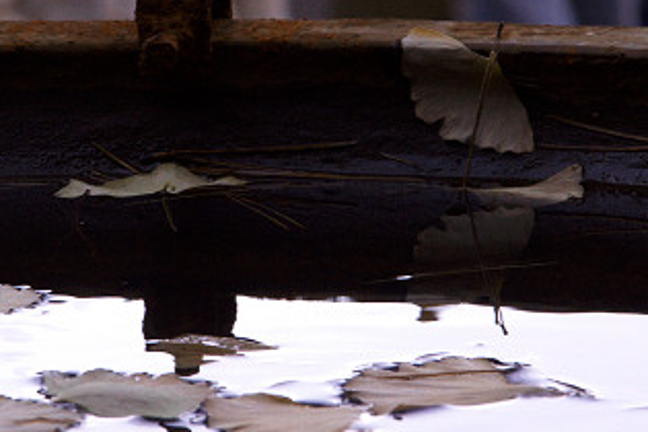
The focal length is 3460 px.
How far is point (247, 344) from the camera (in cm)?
112.7
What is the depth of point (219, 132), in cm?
130.9
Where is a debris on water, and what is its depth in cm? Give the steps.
Pixel: (445, 385)
Edge pixels: (342, 389), (581, 391)
Span in pixels = √((581 − 342)² + (391 − 389)²) = 239 px
Real span ≈ 7.5 cm
Depth = focal length × real span ÷ span in pixels = 3460 × 7.5 ÷ 239 = 108.6 cm
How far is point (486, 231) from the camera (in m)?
1.244
